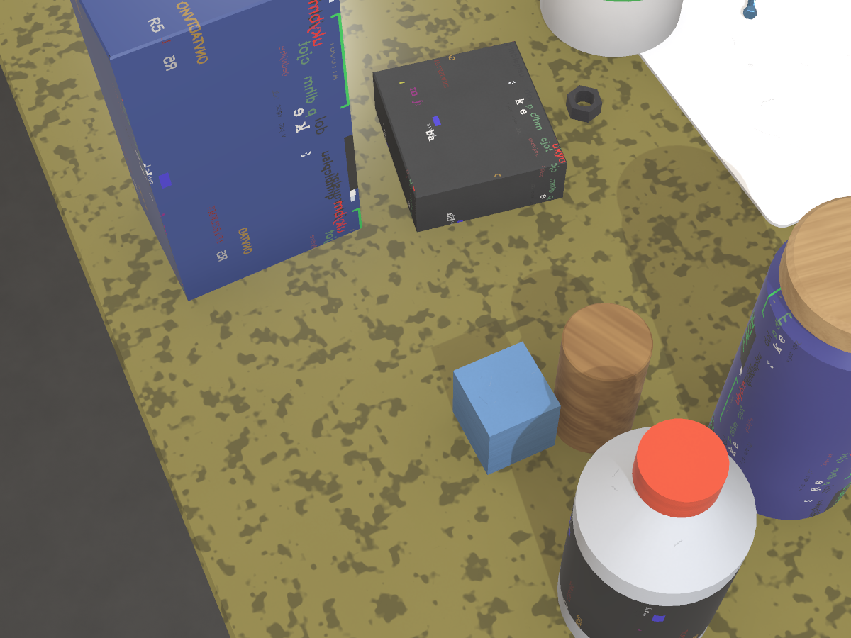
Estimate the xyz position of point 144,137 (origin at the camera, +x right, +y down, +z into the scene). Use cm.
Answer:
(-11.1, -7.1, 50.7)

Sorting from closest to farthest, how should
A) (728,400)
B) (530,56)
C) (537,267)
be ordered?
(728,400), (537,267), (530,56)

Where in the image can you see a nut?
[585, 97]

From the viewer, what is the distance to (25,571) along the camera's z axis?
1.501 metres

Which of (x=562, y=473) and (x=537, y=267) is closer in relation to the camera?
(x=562, y=473)

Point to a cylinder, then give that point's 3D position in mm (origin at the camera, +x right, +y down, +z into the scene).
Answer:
(601, 374), at (69, 22, 508)

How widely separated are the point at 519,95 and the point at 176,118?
0.194 m

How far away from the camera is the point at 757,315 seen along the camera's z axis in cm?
46.5

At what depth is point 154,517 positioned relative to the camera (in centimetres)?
153.3

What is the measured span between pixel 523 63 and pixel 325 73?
0.149m

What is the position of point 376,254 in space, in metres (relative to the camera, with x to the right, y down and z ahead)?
(-0.024, -0.031, 0.621)

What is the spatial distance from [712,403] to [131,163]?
0.924 ft

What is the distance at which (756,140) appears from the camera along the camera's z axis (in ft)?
2.135

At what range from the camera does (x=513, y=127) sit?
2.043 ft

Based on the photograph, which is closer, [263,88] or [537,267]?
[263,88]

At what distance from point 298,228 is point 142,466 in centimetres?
102.9

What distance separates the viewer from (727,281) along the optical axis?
61.0 cm

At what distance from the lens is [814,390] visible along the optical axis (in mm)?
451

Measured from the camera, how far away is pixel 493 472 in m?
0.560
